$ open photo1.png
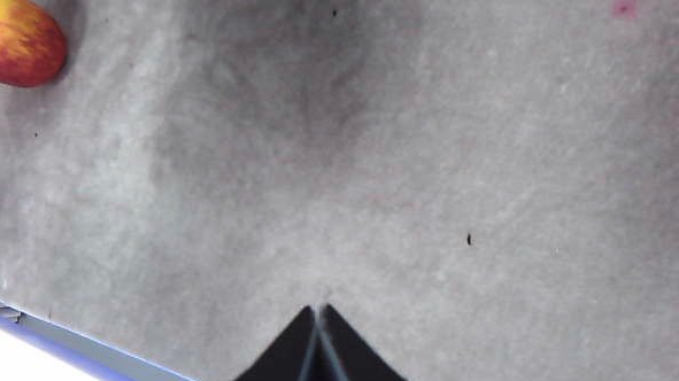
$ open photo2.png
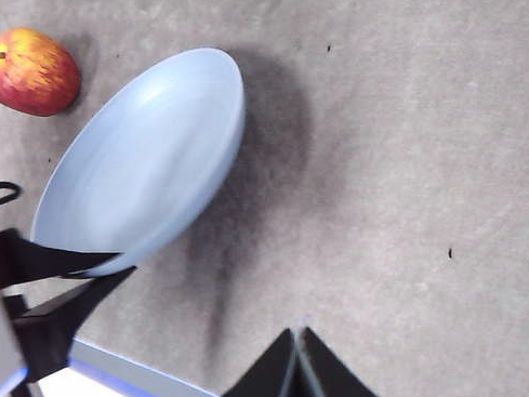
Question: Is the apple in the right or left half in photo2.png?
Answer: left

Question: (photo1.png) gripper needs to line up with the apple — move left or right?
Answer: left

